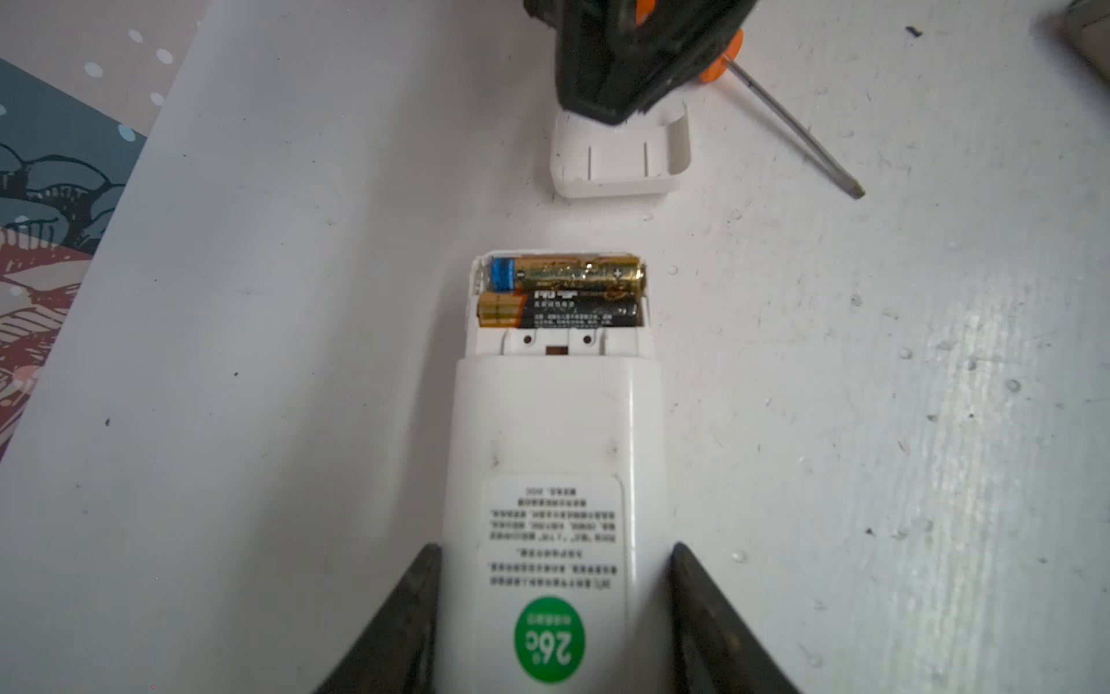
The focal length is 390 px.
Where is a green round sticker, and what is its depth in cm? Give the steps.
Position in the image: (549, 625)
Edges: (515, 642), (584, 637)
Span in pixels = √((584 − 515)² + (642 − 637)²) = 69 px
Actual span ≈ 1.4 cm
Distance from the camera = focal length × actual span / span in pixels = 390 × 1.4 / 69 = 7.9 cm
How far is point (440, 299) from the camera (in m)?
0.178
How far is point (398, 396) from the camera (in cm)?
17.3
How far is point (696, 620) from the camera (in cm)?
7.5
